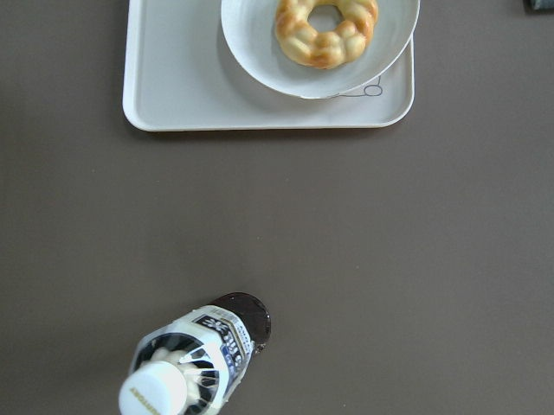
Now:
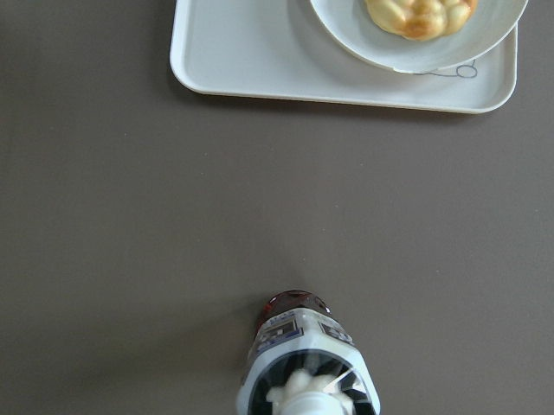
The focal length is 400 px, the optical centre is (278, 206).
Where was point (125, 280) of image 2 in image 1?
[98, 293]
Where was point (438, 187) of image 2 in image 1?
[354, 193]
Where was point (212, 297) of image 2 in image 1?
[169, 303]
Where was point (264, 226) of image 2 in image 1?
[209, 239]
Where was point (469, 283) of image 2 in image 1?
[387, 274]
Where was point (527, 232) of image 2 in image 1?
[436, 225]
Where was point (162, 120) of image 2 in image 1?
[121, 157]
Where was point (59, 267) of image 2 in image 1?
[45, 286]
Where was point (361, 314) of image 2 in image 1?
[294, 308]
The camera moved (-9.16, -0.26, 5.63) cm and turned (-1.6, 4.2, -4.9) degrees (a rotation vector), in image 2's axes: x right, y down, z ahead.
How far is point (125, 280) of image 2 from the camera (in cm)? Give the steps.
In image 1: (98, 293)
Lens distortion: small
Without the rotation = (98, 293) rotated by (1.6, -4.2, 4.9) degrees = (56, 267)
Shift in x = 56 - 125 = -69 px
Pixels from centre = 56 - 278 = -222 px
Depth = (focal length * move right - pixels from centre * move ahead) / shift = (400 * (-9.16) - (-222) * 5.63) / (-69) = (-3664 - (-1249.86)) / (-69) = -2414.14 / (-69) = 35.0 cm
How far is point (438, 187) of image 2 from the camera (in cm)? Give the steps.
In image 1: (354, 193)
Lens distortion: small
Without the rotation = (354, 193) rotated by (1.6, -4.2, 4.9) degrees = (325, 187)
Shift in x = 325 - 438 = -113 px
Pixels from centre = 325 - 278 = 47 px
Depth = (focal length * move right - pixels from centre * move ahead) / shift = (400 * (-9.16) - 47 * 5.63) / (-113) = (-3664 - 264.61) / (-113) = -3928.61 / (-113) = 34.8 cm
